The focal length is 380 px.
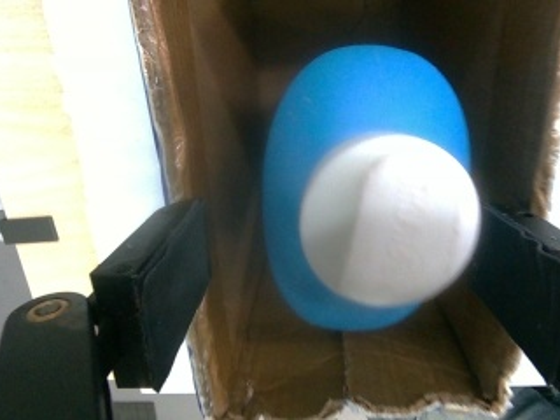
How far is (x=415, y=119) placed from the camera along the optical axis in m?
0.08

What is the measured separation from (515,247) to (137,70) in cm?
25.4

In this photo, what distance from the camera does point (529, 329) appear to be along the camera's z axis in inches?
2.89

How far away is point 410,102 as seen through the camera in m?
0.09

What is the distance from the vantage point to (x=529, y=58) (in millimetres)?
94

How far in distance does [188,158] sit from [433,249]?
6.3 centimetres

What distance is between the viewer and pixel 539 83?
9.0 centimetres

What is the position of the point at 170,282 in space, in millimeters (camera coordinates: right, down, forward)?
(-21, 14, 76)

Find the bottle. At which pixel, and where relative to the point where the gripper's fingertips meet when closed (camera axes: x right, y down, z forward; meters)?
(366, 224), offset (-0.002, -0.005, -0.048)

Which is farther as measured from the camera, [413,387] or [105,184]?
[105,184]

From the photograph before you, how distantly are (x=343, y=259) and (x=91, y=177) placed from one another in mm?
269

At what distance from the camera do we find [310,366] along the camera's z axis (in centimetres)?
14.1

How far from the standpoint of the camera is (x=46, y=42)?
271mm

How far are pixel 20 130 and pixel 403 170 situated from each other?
320mm

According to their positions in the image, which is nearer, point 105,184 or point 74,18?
point 74,18

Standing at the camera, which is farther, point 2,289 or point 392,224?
point 2,289

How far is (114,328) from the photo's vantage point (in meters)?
0.07

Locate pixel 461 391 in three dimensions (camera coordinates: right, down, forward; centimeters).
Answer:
(5.9, 6.0, 12.0)
